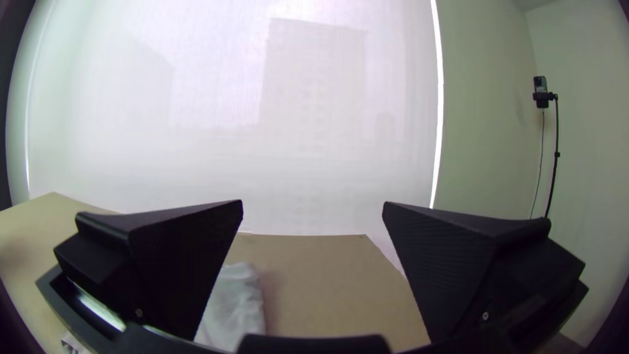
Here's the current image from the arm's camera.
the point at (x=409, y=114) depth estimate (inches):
25.7
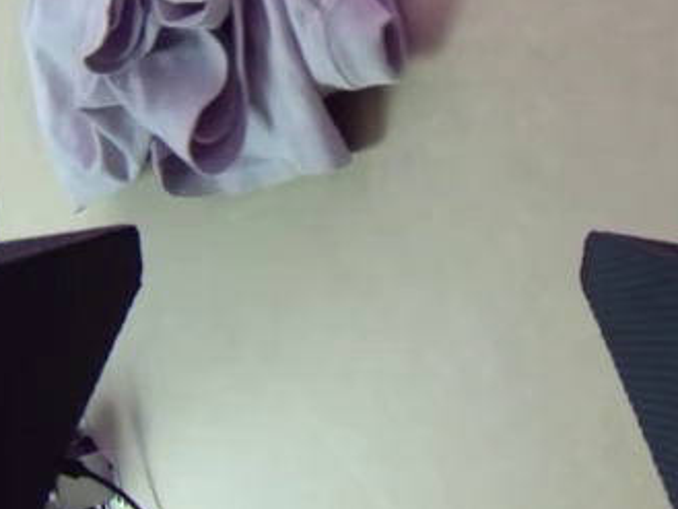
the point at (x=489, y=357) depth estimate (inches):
10.5
